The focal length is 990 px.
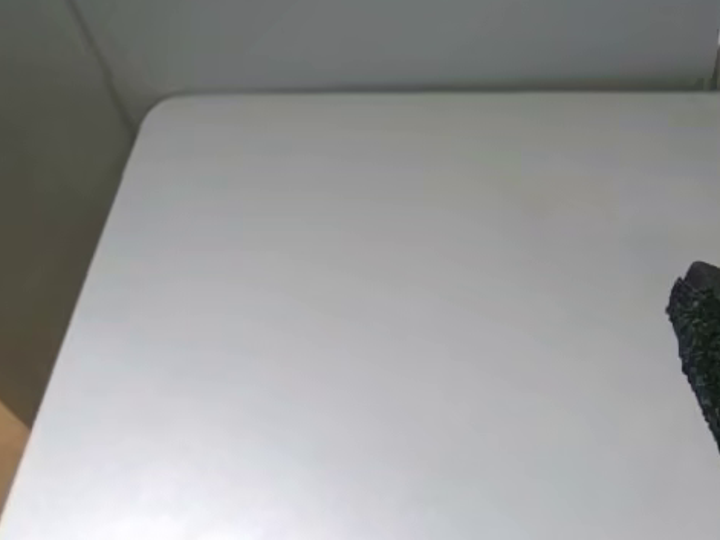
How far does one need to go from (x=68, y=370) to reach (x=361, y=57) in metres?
0.286

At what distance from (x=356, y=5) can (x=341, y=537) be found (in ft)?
1.089

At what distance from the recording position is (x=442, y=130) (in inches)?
26.68

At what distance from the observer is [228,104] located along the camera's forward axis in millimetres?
727

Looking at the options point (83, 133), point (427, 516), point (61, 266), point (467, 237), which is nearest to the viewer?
point (427, 516)

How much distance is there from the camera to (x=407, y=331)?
0.592 meters

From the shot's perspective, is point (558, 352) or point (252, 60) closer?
point (558, 352)

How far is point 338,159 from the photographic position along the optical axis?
679 mm

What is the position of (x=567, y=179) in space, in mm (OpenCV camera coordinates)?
(125, -55, 637)

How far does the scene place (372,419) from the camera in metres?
0.562

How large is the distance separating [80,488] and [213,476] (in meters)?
0.082

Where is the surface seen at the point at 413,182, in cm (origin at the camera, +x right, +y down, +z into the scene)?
(3.2, -5.6, 65.6)

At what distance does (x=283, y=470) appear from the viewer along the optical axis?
21.73 inches

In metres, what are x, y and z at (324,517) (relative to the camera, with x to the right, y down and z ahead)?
(-0.020, 0.134, 0.531)

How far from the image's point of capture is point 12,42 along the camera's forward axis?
0.701 meters

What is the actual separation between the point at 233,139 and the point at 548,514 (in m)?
0.343

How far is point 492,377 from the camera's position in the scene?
0.566m

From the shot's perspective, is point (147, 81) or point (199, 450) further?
point (147, 81)

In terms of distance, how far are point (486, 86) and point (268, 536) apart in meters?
0.339

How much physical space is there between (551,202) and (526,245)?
35mm

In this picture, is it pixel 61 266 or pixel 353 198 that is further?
pixel 61 266

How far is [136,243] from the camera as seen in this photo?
66.4 cm

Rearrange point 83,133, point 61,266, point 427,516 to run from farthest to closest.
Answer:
point 61,266
point 83,133
point 427,516
